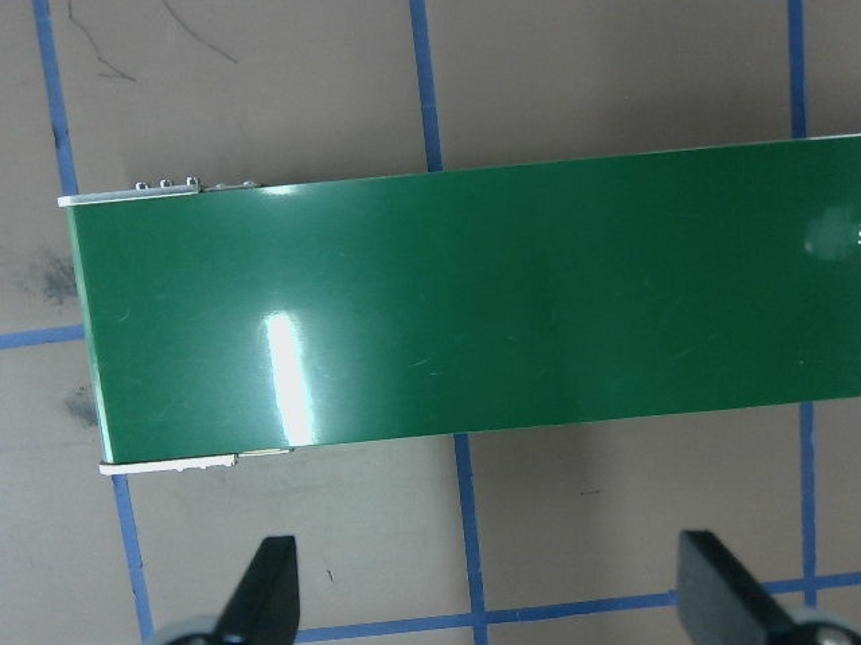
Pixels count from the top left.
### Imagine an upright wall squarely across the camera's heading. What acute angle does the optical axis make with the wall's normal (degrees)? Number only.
83

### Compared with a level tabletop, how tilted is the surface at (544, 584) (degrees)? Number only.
0

